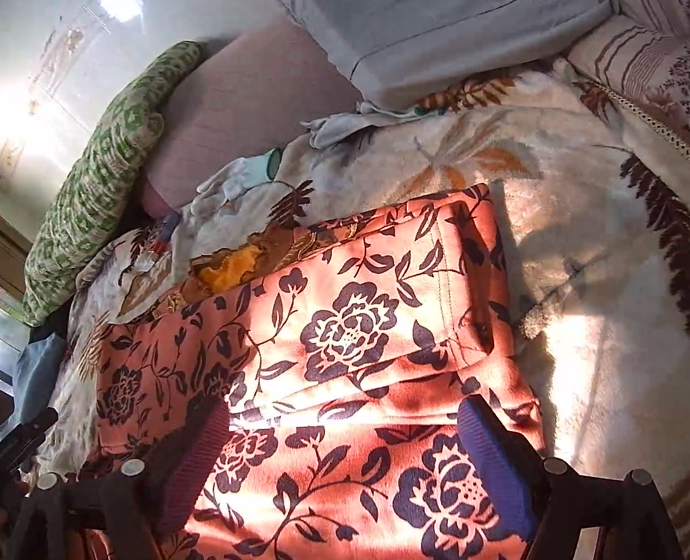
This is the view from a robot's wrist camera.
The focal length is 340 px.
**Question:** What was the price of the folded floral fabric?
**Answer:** The price of the fabric cannot be determined from the photo.

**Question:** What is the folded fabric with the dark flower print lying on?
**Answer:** A cream blanket with a leaf pattern.

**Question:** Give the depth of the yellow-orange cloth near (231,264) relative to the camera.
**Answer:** 360 mm

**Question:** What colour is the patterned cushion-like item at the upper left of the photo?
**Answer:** It is green with a pale, whitish pattern.

